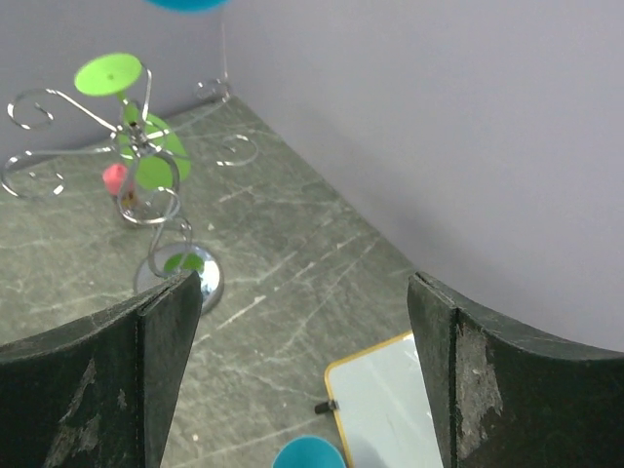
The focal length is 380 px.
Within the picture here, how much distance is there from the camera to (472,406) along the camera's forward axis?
0.092m

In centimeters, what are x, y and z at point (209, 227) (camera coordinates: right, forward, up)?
(-21.2, 73.7, 0.7)

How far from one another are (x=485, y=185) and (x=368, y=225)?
288mm

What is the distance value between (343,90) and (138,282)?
0.484 m

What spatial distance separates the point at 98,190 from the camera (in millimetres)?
747

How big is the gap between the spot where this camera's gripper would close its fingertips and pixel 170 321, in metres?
0.055

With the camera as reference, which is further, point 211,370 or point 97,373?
point 211,370

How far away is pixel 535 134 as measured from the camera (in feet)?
1.514

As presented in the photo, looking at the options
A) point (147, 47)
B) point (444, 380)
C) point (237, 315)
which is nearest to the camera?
point (444, 380)

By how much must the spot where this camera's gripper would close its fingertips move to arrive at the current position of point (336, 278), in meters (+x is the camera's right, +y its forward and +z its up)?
(0.036, 0.566, -0.071)

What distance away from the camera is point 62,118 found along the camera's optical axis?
767 millimetres

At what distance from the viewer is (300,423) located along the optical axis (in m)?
0.562

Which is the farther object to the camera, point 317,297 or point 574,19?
point 317,297

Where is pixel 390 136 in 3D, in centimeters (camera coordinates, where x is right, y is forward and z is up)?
(12.1, 65.0, 16.1)

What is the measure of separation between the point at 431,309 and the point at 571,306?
0.528 meters

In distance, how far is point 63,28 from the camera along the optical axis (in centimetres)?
66.4

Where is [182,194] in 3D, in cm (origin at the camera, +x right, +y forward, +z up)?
(-27.5, 77.2, 7.4)

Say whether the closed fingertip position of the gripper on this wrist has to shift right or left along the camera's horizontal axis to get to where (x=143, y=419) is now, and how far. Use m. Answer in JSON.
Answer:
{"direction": "left", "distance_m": 0.042}

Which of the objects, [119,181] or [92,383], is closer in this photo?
[92,383]

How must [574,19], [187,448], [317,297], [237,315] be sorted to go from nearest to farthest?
1. [574,19]
2. [187,448]
3. [237,315]
4. [317,297]

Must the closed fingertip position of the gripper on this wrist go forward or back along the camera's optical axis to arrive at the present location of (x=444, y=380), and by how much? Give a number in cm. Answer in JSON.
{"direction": "back", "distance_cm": 3.8}

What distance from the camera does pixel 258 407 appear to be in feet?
1.858

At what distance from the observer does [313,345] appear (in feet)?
2.078

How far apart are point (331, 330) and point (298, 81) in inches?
19.01

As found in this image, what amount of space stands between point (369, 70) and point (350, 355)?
466 millimetres

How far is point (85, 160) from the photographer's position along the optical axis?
0.786 meters

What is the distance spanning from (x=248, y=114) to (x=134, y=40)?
0.939 ft
